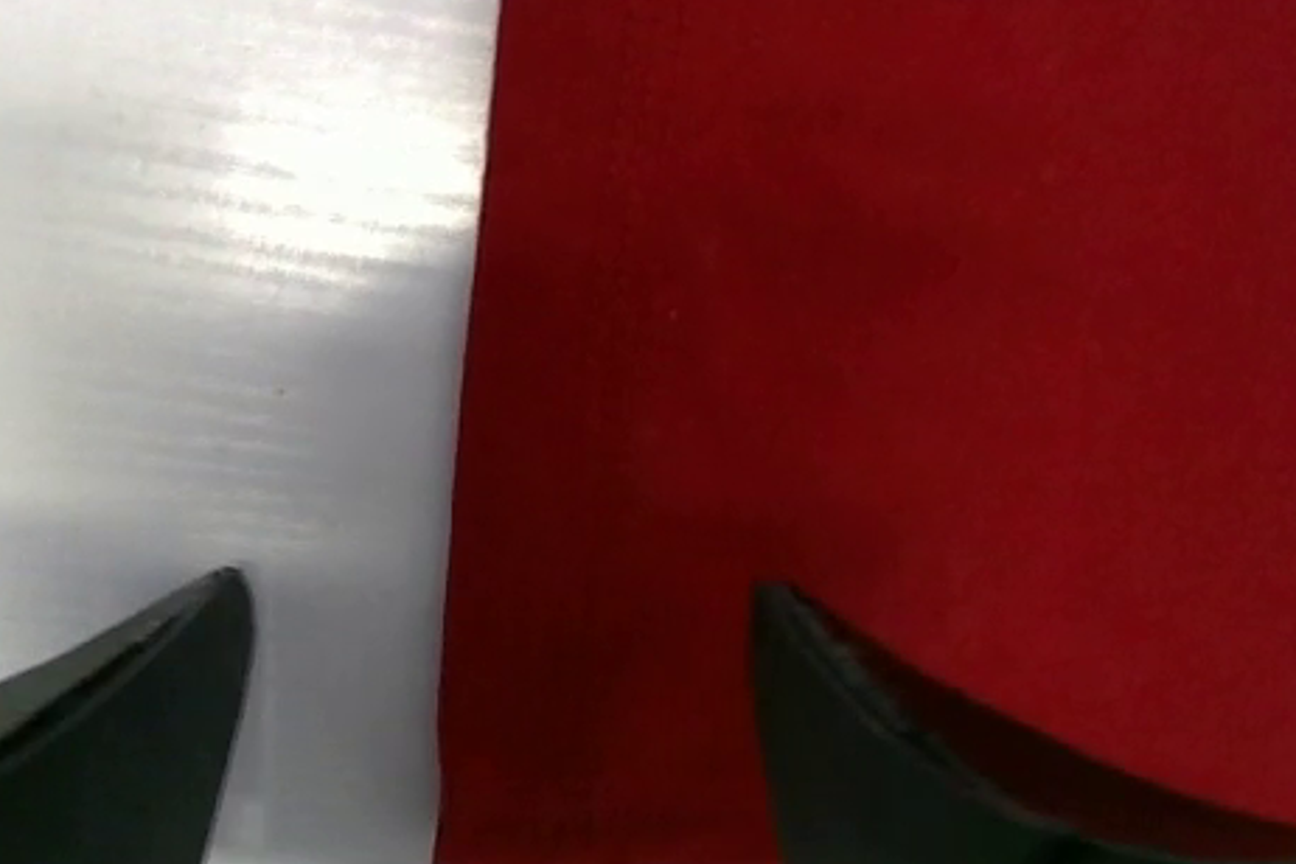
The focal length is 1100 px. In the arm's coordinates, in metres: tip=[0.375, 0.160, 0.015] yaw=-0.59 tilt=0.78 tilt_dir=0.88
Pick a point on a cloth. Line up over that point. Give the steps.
Cloth: pixel (963, 231)
Going straight down, the gripper lands at: (492, 593)
Error right in the picture ≈ 0.066 m
Error up in the picture ≈ 0.050 m
Picture right, in the arm's axes = (cos(yaw), sin(yaw)) = (cos(-0.59), sin(-0.59)) = (0.831, -0.556)
Picture up, in the arm's axes = (-sin(yaw), cos(yaw)) = (0.556, 0.831)
Move = error right · picture right + error up · picture up = 0.066 · (0.831, -0.556) + 0.050 · (0.556, 0.831) = (0.083, 0.005) m
Goal = tip + move = (0.375, 0.160) + (0.083, 0.005) = (0.458, 0.165) m
Distance to move = √(0.083² + 0.005²) = 0.083 m
Lined up before the move (within 0.02 m)? 0.083 ≥ 0.02, so no
